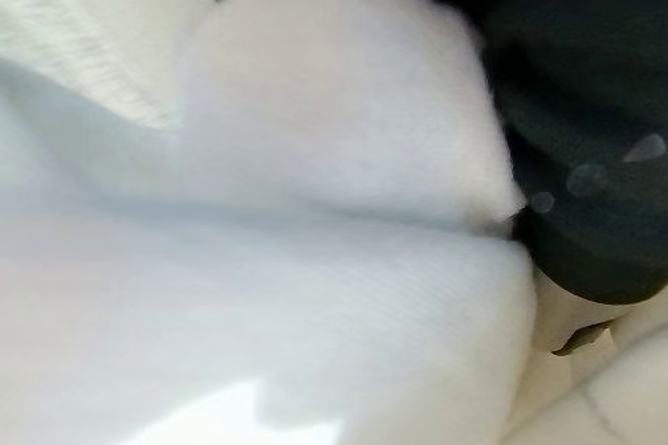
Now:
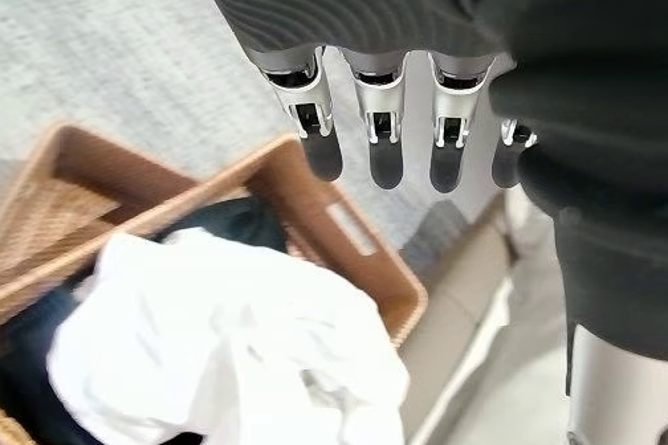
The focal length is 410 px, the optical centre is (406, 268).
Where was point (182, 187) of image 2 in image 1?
out of view
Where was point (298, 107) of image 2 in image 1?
moved
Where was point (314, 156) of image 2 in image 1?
moved
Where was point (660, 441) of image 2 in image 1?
moved
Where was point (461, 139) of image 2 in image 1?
moved
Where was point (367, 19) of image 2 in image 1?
moved
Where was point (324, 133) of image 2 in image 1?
moved
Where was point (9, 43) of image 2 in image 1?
out of view
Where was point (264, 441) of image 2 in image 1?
out of view
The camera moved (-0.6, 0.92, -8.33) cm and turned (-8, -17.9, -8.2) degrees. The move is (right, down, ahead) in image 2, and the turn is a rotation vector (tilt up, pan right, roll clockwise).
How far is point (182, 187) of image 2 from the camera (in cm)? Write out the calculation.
Same point in image 1: out of view, so can't triangulate
Depth ≈ 50.0 cm
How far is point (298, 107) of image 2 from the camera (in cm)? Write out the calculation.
Same point in image 1: it moved, so can't triangulate
Depth ≈ 13.8 cm
